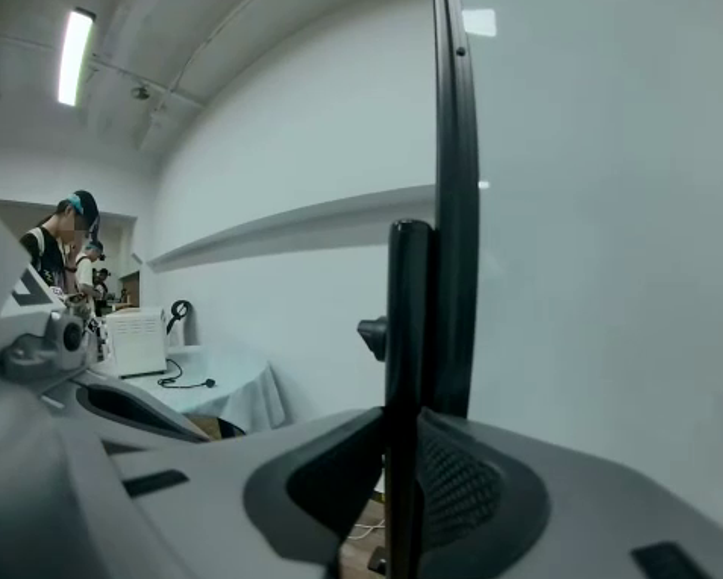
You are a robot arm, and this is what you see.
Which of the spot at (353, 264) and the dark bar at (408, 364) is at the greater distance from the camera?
The spot at (353, 264), I'd say.
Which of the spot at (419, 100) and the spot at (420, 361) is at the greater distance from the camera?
The spot at (419, 100), I'd say.
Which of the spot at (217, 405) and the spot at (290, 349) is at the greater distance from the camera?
The spot at (290, 349), I'd say.
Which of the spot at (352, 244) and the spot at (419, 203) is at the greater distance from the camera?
The spot at (352, 244), I'd say.
